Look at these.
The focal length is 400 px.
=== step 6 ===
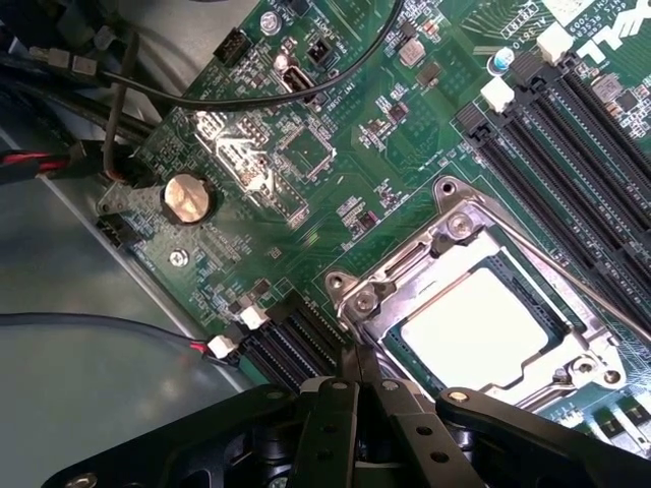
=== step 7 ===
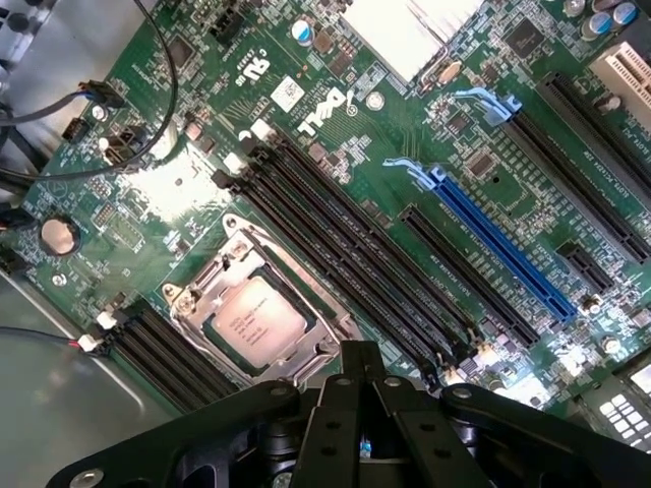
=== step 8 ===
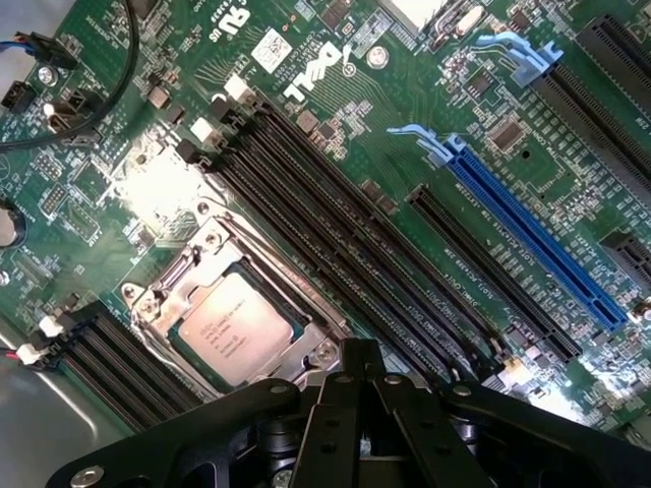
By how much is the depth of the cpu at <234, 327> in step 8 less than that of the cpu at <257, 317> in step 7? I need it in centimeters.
3.7 centimetres
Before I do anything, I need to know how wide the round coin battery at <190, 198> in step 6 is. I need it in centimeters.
2.1 centimetres
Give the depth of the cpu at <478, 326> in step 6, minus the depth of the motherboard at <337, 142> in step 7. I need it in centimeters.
-4.4 centimetres
